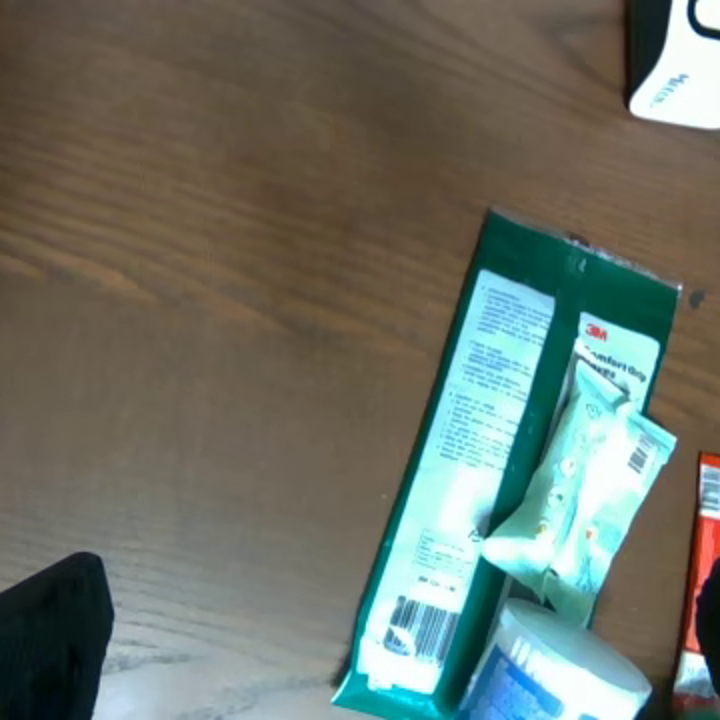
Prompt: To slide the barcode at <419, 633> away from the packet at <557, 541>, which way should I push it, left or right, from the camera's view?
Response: left

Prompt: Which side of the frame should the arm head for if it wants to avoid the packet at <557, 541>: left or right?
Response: left

